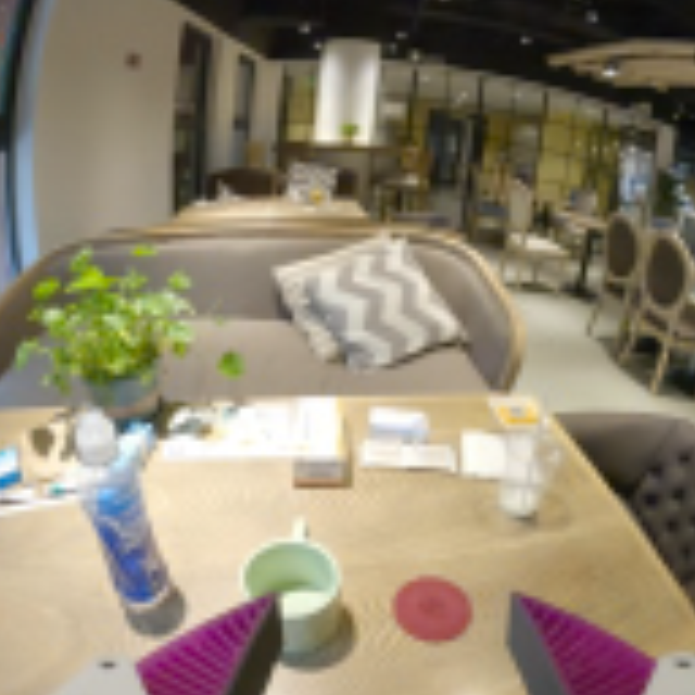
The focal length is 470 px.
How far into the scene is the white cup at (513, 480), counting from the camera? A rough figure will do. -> The depth is 0.59 m.
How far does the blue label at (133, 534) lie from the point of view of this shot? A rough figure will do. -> About 0.40 m.
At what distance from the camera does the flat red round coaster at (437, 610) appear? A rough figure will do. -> Roughly 0.46 m.
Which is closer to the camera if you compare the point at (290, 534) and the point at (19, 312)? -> The point at (290, 534) is closer to the camera.
